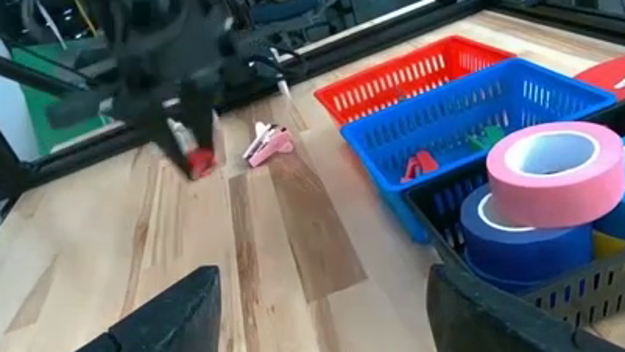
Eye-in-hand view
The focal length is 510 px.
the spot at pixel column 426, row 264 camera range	32.9 cm
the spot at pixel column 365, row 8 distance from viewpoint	364.0 cm
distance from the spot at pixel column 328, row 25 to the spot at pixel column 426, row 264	338.2 cm
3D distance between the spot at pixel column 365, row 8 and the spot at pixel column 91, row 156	320.3 cm
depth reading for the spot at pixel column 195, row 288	9.0 cm
